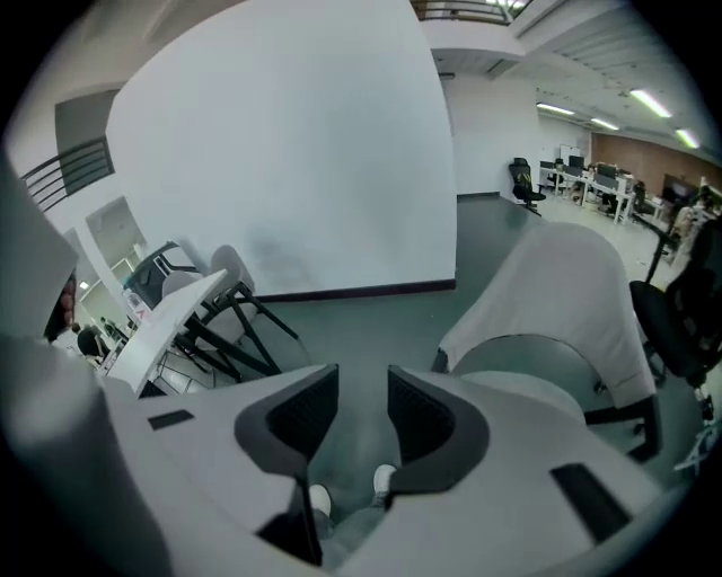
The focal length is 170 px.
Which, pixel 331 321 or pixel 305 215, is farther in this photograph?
pixel 331 321

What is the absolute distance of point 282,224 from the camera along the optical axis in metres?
1.12

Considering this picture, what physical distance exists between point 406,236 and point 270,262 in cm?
112.8

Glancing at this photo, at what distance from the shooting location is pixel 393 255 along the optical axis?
3.717 ft

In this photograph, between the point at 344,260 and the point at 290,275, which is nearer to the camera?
the point at 344,260

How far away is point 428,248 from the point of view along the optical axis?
1.05 meters

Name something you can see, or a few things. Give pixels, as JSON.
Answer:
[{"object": "table", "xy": [170, 312]}, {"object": "chair", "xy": [564, 303]}]

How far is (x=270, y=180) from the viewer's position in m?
0.93

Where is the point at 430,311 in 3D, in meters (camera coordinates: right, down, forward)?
(0.475, 0.187, 1.115)

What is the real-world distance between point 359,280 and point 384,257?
0.28 m

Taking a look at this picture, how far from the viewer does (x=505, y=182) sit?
2366mm

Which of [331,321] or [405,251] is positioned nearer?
[405,251]

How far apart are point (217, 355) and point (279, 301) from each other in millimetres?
815

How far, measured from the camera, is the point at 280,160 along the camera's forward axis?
2.747ft

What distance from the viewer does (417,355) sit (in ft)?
2.98

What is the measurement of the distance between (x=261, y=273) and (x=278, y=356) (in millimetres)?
798

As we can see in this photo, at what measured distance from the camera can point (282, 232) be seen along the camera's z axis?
1162mm

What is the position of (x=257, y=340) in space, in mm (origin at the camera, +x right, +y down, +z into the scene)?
(-572, 314, 834)
